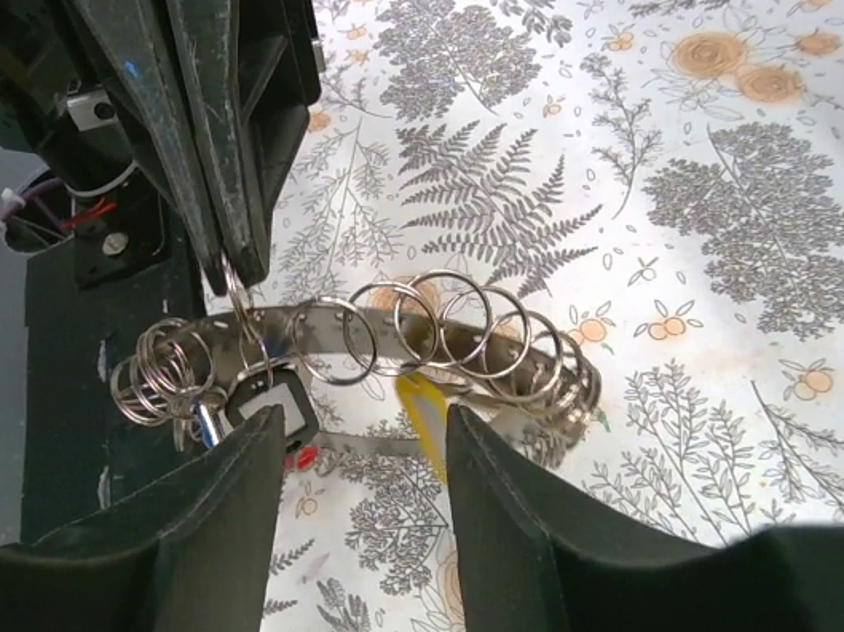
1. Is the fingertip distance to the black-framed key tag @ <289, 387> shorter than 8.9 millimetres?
no
